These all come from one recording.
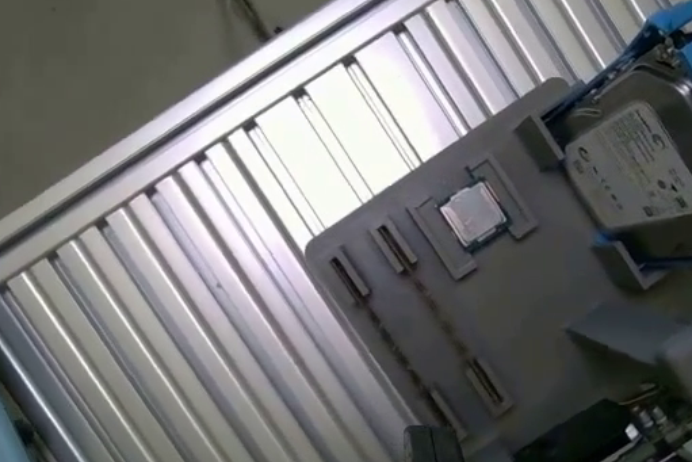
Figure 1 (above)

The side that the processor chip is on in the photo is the right.
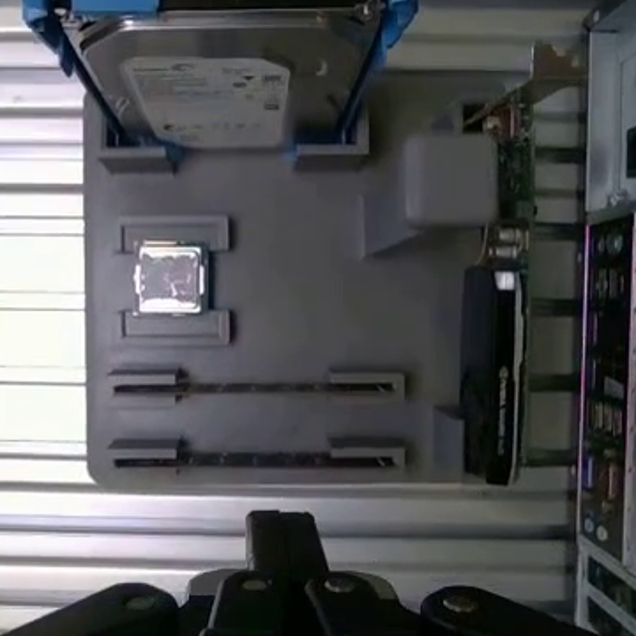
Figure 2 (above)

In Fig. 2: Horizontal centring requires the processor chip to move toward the right.
